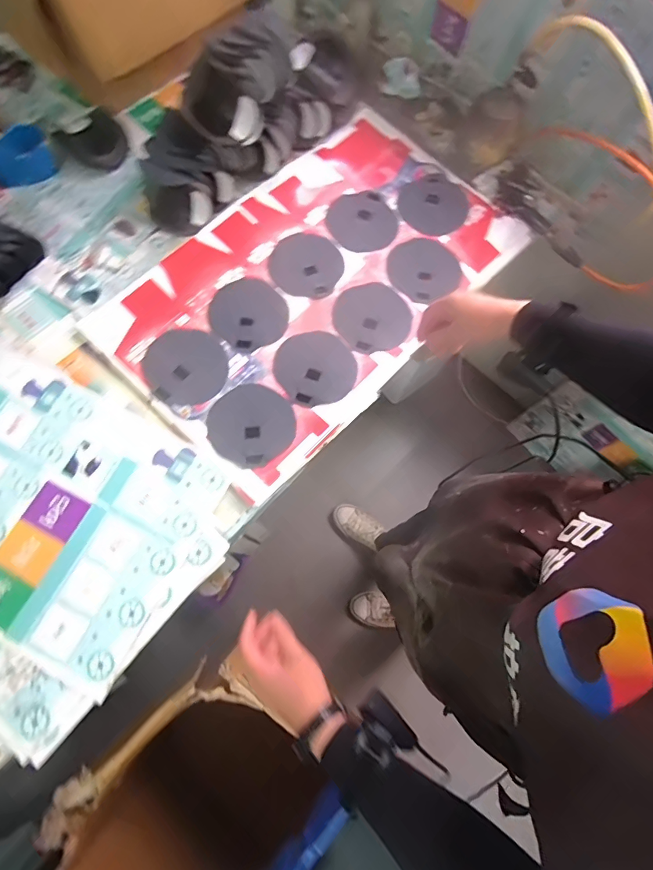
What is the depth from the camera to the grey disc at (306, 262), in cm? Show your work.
Opposite edges: (267, 266), (344, 266)
Actual size parallel to the image plane: about 15.3 cm
Size in the image = 344 - 267 = 77 px
Focal length: about 440 px
Depth = focal length * actual size / size in the image = 440 * 15.3 / 77 = 87.4 cm
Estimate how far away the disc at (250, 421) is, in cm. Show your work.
Opposite edges: (206, 426), (296, 426)
Actual size parallel to the image plane: about 15.6 cm
Size in the image = 296 - 206 = 90 px
Depth = focal length * actual size / size in the image = 440 * 15.6 / 90 = 76.3 cm
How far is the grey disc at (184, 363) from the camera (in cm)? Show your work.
Opposite edges: (140, 366), (228, 366)
Actual size parallel to the image plane: about 15.7 cm
Size in the image = 228 - 140 = 88 px
Depth = focal length * actual size / size in the image = 440 * 15.7 / 88 = 78.5 cm
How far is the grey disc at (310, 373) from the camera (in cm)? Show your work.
Opposite edges: (272, 369), (357, 369)
Actual size parallel to the image plane: about 15.5 cm
Size in the image = 357 - 272 = 85 px
Depth = focal length * actual size / size in the image = 440 * 15.5 / 85 = 80.2 cm
